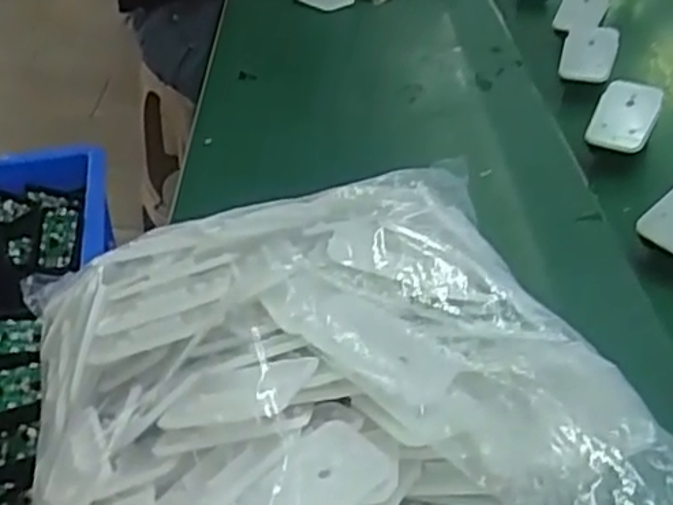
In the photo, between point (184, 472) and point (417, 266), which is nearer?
point (184, 472)

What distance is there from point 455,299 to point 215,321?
11.4cm

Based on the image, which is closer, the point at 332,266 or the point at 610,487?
the point at 610,487

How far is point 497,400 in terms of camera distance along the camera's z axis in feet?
1.054

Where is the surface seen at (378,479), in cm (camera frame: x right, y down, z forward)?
(1.6, 8.8, 31.8)

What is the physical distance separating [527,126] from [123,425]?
40.6cm

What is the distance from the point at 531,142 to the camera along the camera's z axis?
0.624 meters

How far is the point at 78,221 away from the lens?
0.770 metres

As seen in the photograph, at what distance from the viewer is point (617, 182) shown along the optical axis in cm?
56.3

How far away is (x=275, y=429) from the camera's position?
1.109 feet

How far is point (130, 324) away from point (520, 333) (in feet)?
0.605

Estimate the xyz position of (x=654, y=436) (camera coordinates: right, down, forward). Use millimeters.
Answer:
(110, 63, 281)

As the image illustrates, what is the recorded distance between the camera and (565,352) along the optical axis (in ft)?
1.154

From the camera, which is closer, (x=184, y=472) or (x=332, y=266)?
(x=184, y=472)

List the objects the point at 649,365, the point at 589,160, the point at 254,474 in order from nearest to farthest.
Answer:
the point at 254,474 < the point at 649,365 < the point at 589,160

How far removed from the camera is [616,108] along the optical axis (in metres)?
0.576

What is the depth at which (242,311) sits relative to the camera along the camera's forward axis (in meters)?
0.387

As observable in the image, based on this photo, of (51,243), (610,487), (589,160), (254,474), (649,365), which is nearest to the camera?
(610,487)

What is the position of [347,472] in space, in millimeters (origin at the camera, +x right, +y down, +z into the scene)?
(4, 87, 323)

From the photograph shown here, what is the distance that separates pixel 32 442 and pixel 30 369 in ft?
0.183

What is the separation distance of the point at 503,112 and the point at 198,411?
0.391 m

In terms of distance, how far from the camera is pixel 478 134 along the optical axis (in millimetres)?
616

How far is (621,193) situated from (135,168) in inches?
47.09
